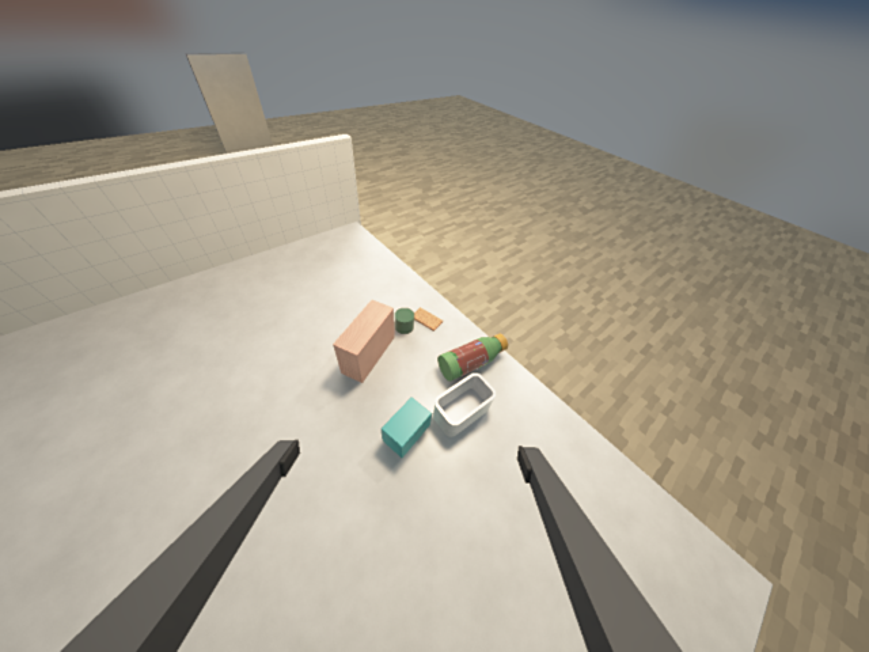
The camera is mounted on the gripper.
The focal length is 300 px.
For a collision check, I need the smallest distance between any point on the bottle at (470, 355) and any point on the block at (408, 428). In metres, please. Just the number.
0.070
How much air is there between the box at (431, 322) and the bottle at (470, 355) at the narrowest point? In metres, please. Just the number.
0.065
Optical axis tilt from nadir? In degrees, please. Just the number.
41
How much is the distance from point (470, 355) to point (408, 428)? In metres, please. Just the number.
0.148
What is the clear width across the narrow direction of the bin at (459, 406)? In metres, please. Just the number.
0.040
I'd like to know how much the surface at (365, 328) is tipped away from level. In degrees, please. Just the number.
1
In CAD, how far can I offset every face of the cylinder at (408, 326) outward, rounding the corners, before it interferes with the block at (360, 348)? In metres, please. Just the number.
0.013
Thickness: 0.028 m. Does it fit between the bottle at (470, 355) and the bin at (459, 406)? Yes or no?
no
